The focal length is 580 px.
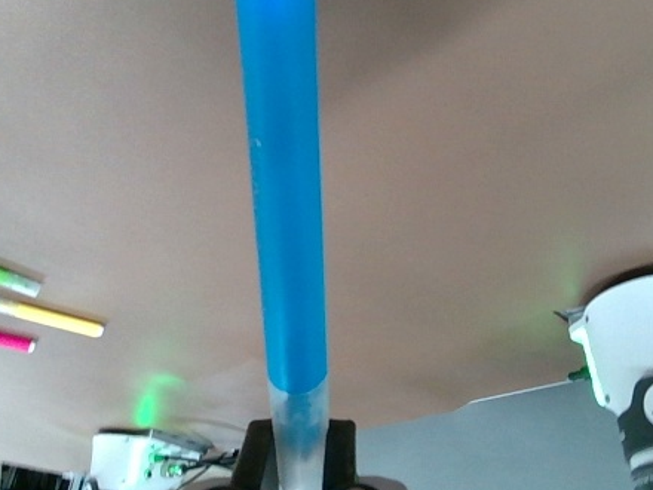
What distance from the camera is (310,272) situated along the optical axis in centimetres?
12.8

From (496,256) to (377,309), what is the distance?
0.510ft

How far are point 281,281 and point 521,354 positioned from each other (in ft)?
2.045

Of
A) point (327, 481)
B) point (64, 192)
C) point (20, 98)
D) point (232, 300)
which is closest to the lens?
point (327, 481)

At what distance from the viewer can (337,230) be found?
1.600ft

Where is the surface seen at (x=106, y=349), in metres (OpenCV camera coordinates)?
(-0.296, 0.141, 0.778)

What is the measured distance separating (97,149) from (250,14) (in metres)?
0.352

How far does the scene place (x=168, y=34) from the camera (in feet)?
1.079

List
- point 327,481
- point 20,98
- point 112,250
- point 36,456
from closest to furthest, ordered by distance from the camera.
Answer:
point 327,481 < point 20,98 < point 112,250 < point 36,456

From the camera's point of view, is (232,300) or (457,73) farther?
(232,300)

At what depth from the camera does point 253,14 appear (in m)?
0.104

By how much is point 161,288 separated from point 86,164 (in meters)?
0.202

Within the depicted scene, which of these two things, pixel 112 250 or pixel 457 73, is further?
pixel 112 250

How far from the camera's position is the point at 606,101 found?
34.5 cm

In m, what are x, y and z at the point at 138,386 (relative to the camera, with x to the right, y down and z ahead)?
(-0.294, 0.222, 0.906)

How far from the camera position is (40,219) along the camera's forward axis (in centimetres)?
50.6

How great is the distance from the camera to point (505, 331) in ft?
2.090

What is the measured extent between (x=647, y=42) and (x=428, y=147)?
0.143 metres

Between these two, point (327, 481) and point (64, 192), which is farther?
point (64, 192)

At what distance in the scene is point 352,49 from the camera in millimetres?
328

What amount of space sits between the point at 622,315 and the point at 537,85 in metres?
0.267

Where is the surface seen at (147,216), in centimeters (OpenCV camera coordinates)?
(-15.2, -2.5, 49.1)

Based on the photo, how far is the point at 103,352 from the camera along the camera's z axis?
0.785 meters
